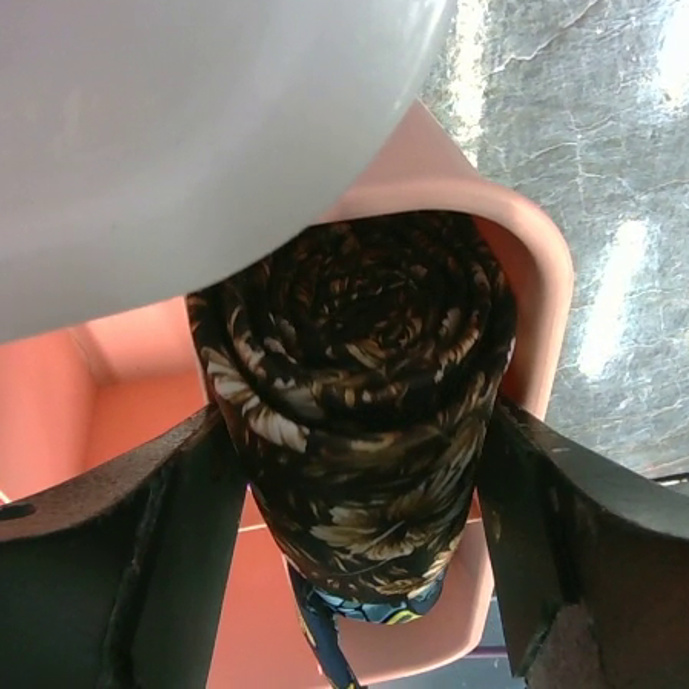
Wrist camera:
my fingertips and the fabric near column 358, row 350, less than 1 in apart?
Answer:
no
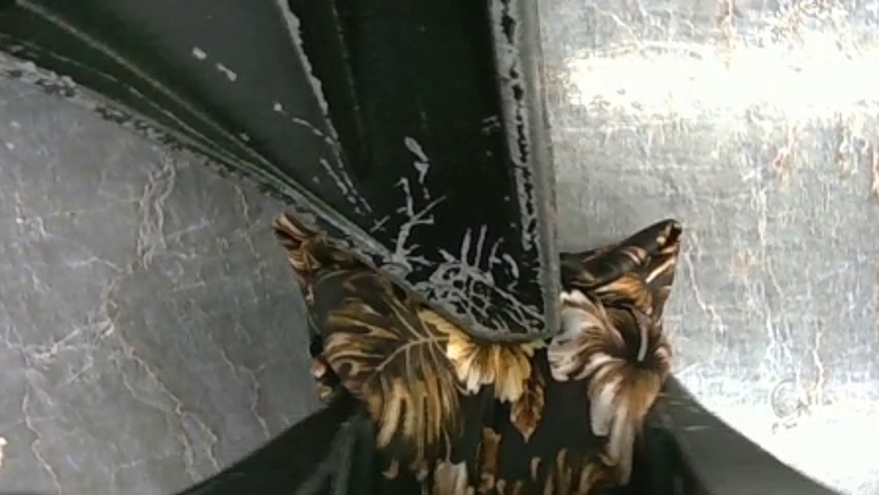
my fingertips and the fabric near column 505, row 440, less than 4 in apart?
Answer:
yes
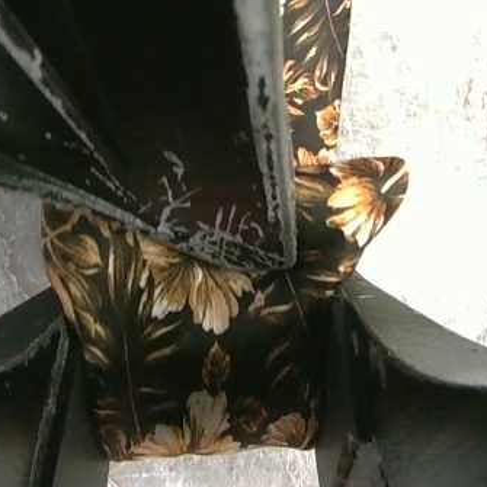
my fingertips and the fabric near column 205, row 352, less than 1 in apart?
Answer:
no
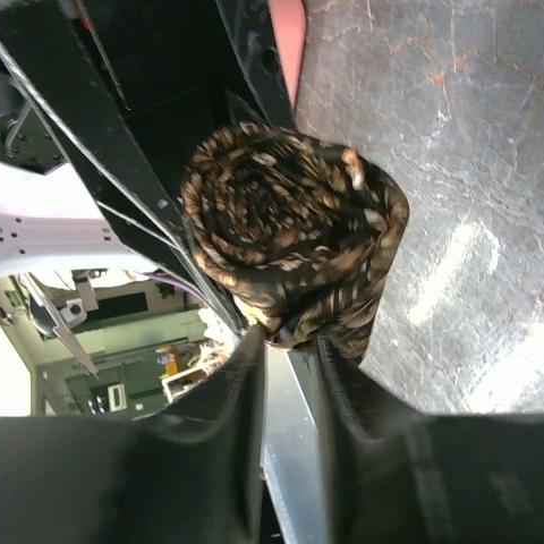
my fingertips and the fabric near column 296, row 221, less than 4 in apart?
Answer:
yes
